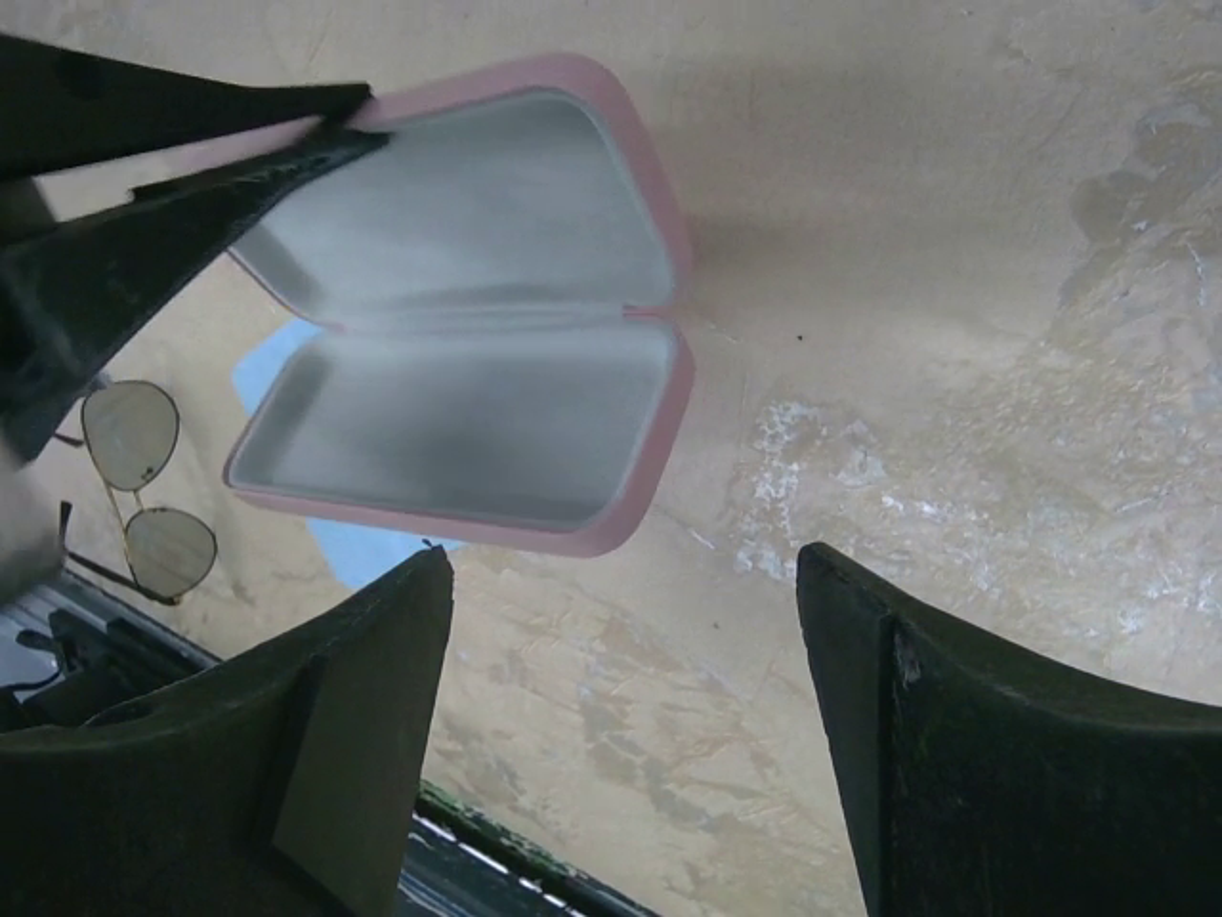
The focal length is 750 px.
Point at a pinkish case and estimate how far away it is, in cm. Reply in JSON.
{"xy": [489, 392], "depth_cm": 23.1}
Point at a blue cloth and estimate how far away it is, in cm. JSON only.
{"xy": [358, 553], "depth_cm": 41.6}
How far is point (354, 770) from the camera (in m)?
0.100
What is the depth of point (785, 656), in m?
0.306
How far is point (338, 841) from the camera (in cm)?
9.6
